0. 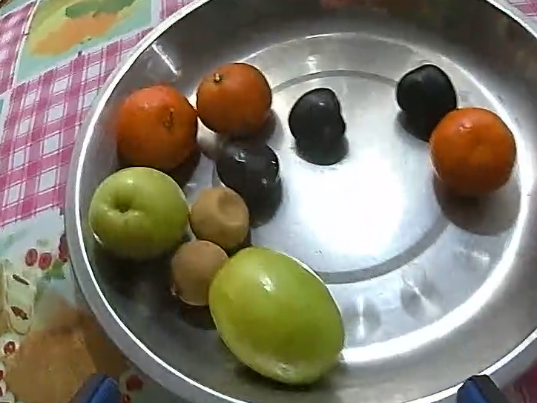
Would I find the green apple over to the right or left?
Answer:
left
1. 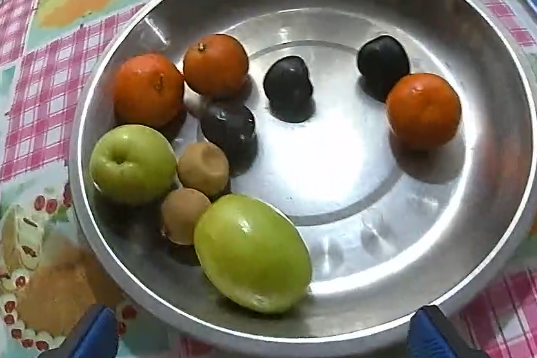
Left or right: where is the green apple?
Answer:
left
